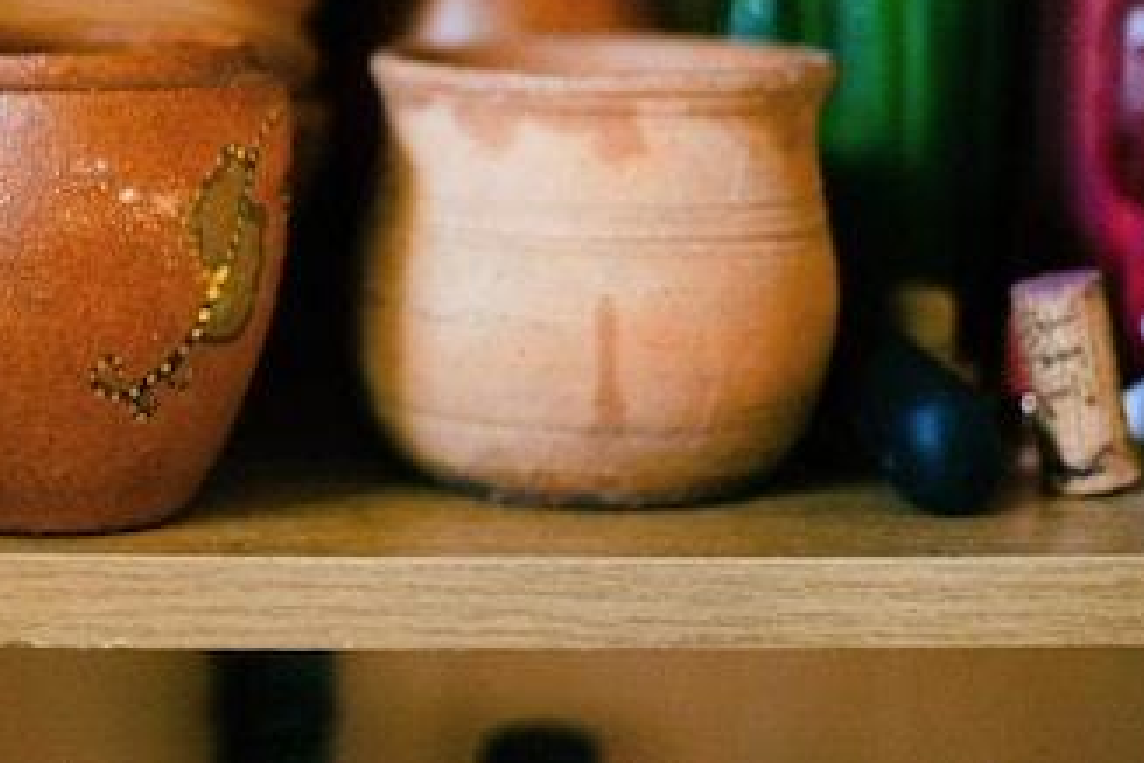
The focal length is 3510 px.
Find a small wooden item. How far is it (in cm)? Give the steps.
Location: (1072, 383)
Edges: (1051, 274), (1096, 491)
Apparent span = √((1096 - 1051)² + (491 - 274)²) = 222 px
Physical span ≈ 4.9 cm
Distance from the camera = focal length × physical span / apparent span = 3510 × 4.9 / 222 = 77.5 cm
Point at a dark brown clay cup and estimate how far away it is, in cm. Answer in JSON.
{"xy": [19, 271], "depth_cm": 72.8}
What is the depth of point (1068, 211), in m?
0.839
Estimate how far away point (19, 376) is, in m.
0.733
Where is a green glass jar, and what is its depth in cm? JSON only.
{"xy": [893, 40], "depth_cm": 85.3}
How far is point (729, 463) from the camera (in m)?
0.768
